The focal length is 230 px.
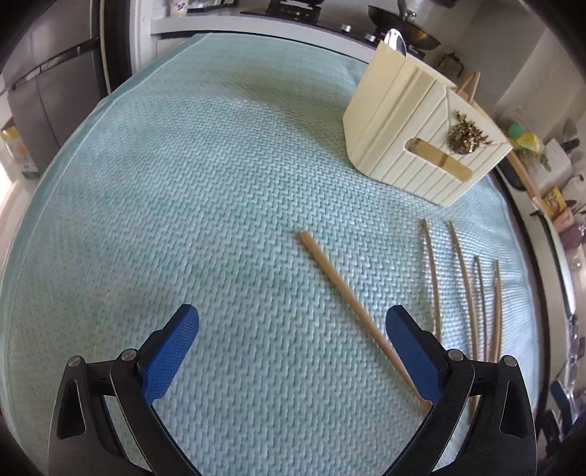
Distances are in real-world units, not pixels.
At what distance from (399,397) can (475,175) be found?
0.742ft

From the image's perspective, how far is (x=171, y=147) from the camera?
17.9 cm

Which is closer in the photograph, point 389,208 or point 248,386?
point 248,386

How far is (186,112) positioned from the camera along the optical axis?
0.675 ft

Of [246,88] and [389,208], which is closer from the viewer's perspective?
[389,208]

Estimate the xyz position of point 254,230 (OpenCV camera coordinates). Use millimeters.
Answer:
(-27, -9, 162)

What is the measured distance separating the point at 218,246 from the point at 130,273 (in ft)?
0.22

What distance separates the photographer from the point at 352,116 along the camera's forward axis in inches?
8.05

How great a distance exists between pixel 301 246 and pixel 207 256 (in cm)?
6.7

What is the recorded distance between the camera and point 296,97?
0.27 meters

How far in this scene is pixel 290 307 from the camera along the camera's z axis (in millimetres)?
144

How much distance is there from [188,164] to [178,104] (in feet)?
0.37

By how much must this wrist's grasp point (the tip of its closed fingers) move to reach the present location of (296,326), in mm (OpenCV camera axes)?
(4, 19, 8)

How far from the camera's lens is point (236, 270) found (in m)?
0.15

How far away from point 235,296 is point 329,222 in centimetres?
9.5

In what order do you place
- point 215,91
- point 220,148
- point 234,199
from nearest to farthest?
point 234,199 → point 220,148 → point 215,91

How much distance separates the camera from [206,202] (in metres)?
0.16

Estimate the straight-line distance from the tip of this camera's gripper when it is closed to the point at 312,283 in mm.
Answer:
29

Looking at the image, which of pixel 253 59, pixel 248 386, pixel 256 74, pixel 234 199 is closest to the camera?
pixel 248 386

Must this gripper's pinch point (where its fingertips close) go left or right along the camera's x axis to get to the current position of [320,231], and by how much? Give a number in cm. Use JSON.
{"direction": "right", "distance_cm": 2.3}

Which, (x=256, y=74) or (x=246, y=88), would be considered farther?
(x=256, y=74)

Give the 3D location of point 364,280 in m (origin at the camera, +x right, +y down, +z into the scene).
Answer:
(0.056, 0.029, 0.165)

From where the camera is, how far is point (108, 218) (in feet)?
0.44

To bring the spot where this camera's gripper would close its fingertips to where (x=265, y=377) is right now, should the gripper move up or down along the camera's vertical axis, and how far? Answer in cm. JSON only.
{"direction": "down", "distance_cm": 4.7}

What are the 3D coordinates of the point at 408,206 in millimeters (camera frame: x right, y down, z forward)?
(125, -38, 216)

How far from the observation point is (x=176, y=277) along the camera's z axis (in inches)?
5.24

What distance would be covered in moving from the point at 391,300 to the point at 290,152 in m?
0.16
